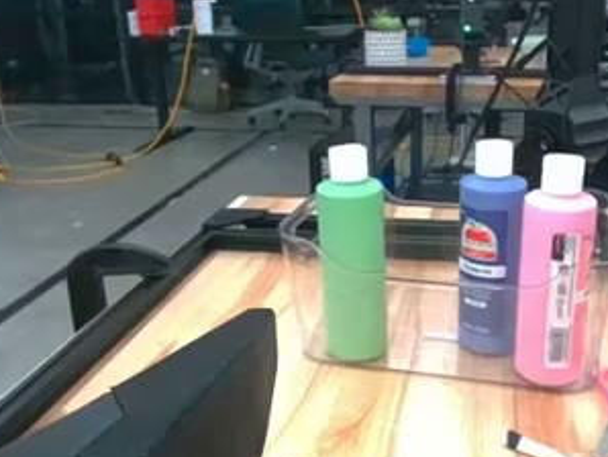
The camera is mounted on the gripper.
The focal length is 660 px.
Question: If you numbered the green bottle @ [349, 192] and the pink bottle @ [560, 219] from left to right, which would get number 1: the green bottle @ [349, 192] or the pink bottle @ [560, 219]?
Answer: the green bottle

Question: In pixel coordinates, is x of the green bottle @ [349, 192] minus x of the pink bottle @ [560, 219] positive or negative?
Answer: negative

Question: Should a planner that only sees the left half of the picture be able to grasp the blue bottle @ [496, 188]?
Answer: no

Question: Which side border of the image, right or left, has less space between it and the blue bottle @ [496, 188]?
Answer: right

